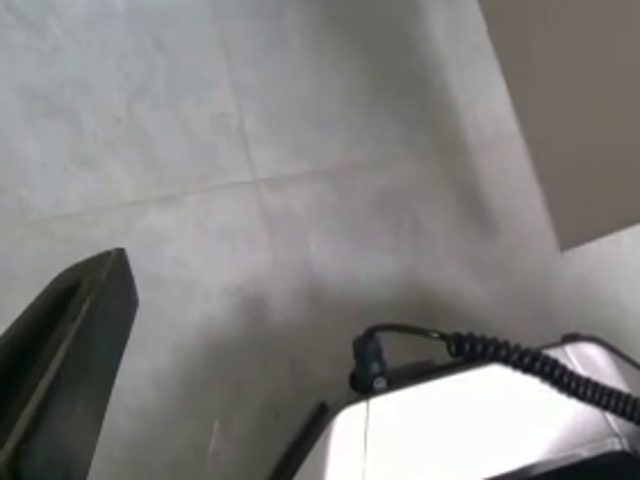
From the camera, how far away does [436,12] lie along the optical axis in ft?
2.83

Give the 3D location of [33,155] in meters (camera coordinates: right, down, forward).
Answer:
(-0.279, -0.081, 0.753)

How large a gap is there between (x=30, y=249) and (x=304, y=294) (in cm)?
27.6

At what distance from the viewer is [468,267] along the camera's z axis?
0.84m

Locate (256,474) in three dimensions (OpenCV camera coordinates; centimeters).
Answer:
(-6.6, 24.7, 77.0)

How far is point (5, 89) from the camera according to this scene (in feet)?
2.49

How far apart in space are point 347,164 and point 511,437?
1.199 feet

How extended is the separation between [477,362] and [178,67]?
0.44 meters

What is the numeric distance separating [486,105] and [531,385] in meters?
0.39

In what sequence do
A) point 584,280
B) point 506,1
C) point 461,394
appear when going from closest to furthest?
1. point 461,394
2. point 506,1
3. point 584,280

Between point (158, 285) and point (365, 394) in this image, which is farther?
point (158, 285)

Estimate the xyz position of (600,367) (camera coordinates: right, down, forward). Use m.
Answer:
(0.230, 0.105, 0.593)

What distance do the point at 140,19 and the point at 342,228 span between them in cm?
29.9

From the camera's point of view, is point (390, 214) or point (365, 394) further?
point (390, 214)

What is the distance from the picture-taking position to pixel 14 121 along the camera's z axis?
2.475 ft

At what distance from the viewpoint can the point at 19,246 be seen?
74.4cm

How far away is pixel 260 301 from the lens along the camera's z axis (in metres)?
0.79

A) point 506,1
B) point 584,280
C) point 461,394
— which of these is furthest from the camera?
point 584,280

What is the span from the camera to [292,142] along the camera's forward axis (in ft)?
2.66

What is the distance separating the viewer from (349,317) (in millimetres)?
807

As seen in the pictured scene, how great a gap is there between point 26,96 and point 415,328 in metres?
0.46

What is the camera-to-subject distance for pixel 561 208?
0.64m
